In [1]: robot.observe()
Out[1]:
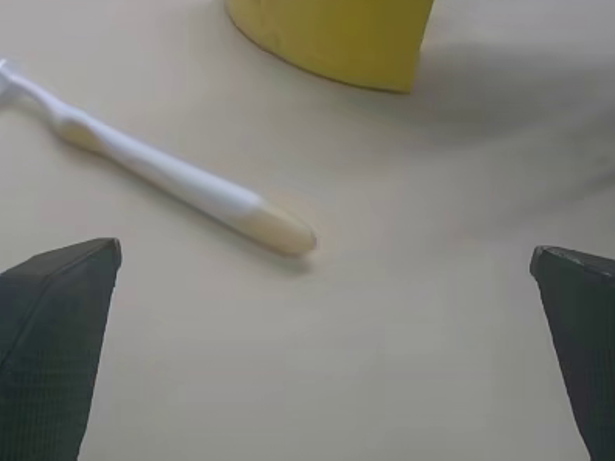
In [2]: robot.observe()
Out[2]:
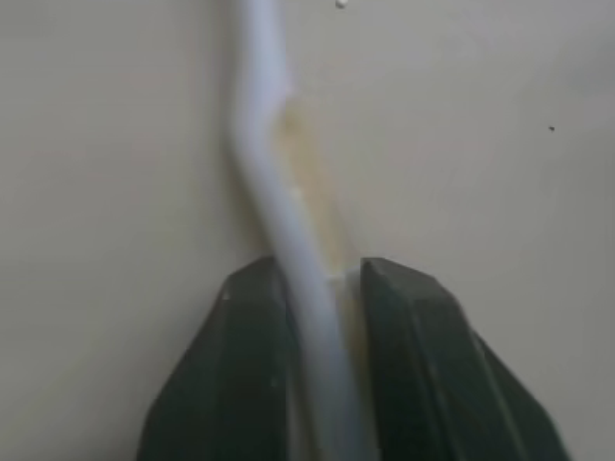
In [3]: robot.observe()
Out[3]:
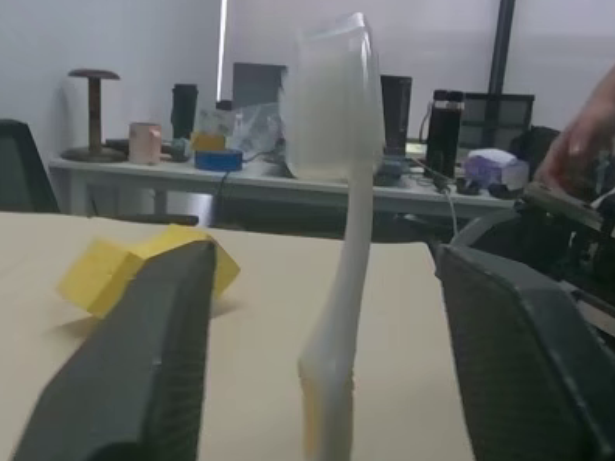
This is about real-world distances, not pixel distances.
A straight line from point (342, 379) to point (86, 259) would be 36.6 centimetres long.
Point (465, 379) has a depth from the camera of 9.6 centimetres.
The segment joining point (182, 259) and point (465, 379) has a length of 4.7 centimetres.
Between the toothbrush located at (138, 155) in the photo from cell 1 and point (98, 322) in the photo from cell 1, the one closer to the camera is point (98, 322) in the photo from cell 1.
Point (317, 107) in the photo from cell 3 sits 13.1 centimetres from the camera.
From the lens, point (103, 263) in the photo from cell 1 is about 9.1 centimetres away.
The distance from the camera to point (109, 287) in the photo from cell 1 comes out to 9.5 centimetres.
